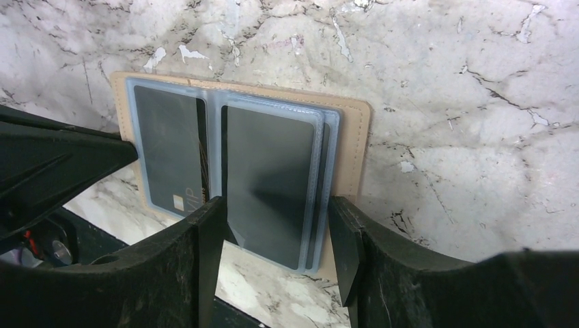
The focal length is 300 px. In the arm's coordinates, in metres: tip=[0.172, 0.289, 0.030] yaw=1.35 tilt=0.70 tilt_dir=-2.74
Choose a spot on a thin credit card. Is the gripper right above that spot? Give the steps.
Thin credit card: at (171, 124)
Spot straight below the gripper: (288, 193)
Gap right in the image: about -0.080 m
Gap up in the image: about 0.032 m
Image right, in the arm's axes = (cos(yaw), sin(yaw)) = (cos(1.35), sin(1.35)) = (0.219, 0.976)
Image up, in the arm's axes = (-sin(yaw), cos(yaw)) = (-0.976, 0.219)
Move = gap right * image right + gap up * image up = -0.080 * (0.219, 0.976) + 0.032 * (-0.976, 0.219) = (-0.049, -0.071) m
New position = tip + move = (0.172, 0.289) + (-0.049, -0.071) = (0.123, 0.218) m
Length of the move = sqrt((-0.049)^2 + (-0.071)^2) = 0.086 m
Lined up (within 0.02 m)? 0.086 >= 0.02, so no
